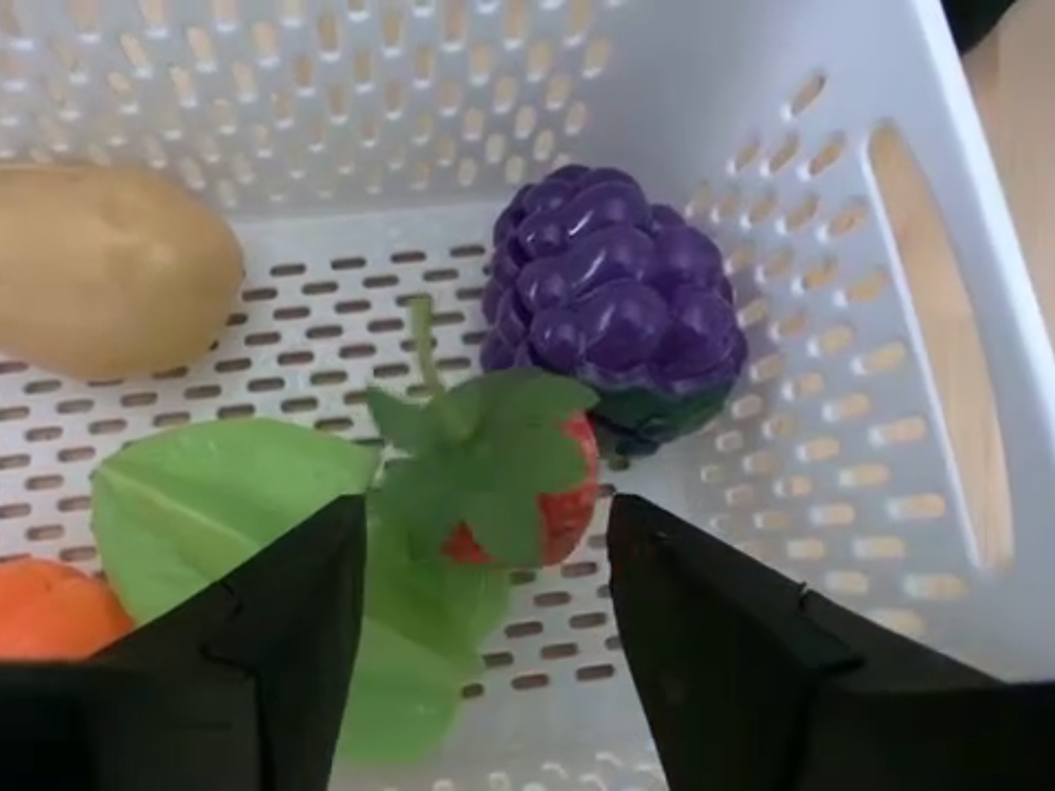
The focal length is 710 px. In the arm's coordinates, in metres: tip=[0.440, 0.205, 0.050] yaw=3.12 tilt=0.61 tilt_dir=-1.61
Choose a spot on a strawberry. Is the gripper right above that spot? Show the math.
Strawberry: pixel (519, 477)
Going straight down, the gripper lands at: (490, 528)
Gap right in the picture: about 0.005 m
Gap up in the picture: about 0.008 m
Picture right, in the arm's axes = (cos(yaw), sin(yaw)) = (cos(3.12), sin(3.12)) = (-1.000, 0.022)
Picture up, in the arm's axes = (-sin(yaw), cos(yaw)) = (-0.022, -1.000)
Move = gap right * picture right + gap up * picture up = 0.005 * (-1.000, 0.022) + 0.008 * (-0.022, -1.000) = (-0.005, -0.008) m
Target = tip + move = (0.440, 0.205) + (-0.005, -0.008) = (0.435, 0.197) m
Distance to move = sqrt((-0.005)^2 + (-0.008)^2) = 0.009 m
Lined up (within 0.02 m)? 0.009 < 0.02, so yes
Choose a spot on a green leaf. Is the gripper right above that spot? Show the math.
Green leaf: pixel (223, 510)
Going straight down, the gripper lands at: (490, 528)
Gap right in the picture: about -0.044 m
Gap up in the picture: about 0.004 m
Picture right, in the arm's axes = (cos(yaw), sin(yaw)) = (cos(3.12), sin(3.12)) = (-1.000, 0.022)
Picture up, in the arm's axes = (-sin(yaw), cos(yaw)) = (-0.022, -1.000)
Move = gap right * picture right + gap up * picture up = -0.044 * (-1.000, 0.022) + 0.004 * (-0.022, -1.000) = (0.044, -0.005) m
Target = tip + move = (0.440, 0.205) + (0.044, -0.005) = (0.484, 0.200) m
Distance to move = sqrt(0.044^2 + (-0.005)^2) = 0.044 m
Lined up (within 0.02 m)? 0.044 >= 0.02, so no
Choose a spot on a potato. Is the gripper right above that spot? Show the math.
Potato: pixel (86, 269)
Going straight down, the gripper lands at: (490, 528)
Gap right in the picture: about -0.072 m
Gap up in the picture: about 0.048 m
Picture right, in the arm's axes = (cos(yaw), sin(yaw)) = (cos(3.12), sin(3.12)) = (-1.000, 0.022)
Picture up, in the arm's axes = (-sin(yaw), cos(yaw)) = (-0.022, -1.000)
Move = gap right * picture right + gap up * picture up = -0.072 * (-1.000, 0.022) + 0.048 * (-0.022, -1.000) = (0.071, -0.050) m
Target = tip + move = (0.440, 0.205) + (0.071, -0.050) = (0.511, 0.155) m
Distance to move = sqrt(0.071^2 + (-0.050)^2) = 0.087 m
Lined up (within 0.02 m)? 0.087 >= 0.02, so no
